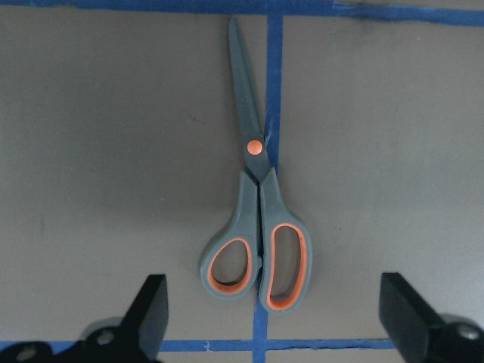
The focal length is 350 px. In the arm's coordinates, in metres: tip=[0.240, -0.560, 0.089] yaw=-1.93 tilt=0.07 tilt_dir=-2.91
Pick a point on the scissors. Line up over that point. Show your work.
Scissors: pixel (261, 213)
Where the gripper would land: (257, 248)
Offset right in the image ≈ 0.003 m
Offset up in the image ≈ 0.023 m
Image right, in the arm's axes = (cos(yaw), sin(yaw)) = (cos(-1.93), sin(-1.93)) = (-0.352, -0.936)
Image up, in the arm's axes = (-sin(yaw), cos(yaw)) = (0.936, -0.352)
Move = offset right * image right + offset up * image up = 0.003 * (-0.352, -0.936) + 0.023 * (0.936, -0.352) = (0.020, -0.011) m
New position = tip + move = (0.240, -0.560) + (0.020, -0.011) = (0.260, -0.571) m
Length of the move = sqrt(0.020^2 + (-0.011)^2) = 0.023 m
Already lined up (within 0.02 m)? 0.023 >= 0.02, so no
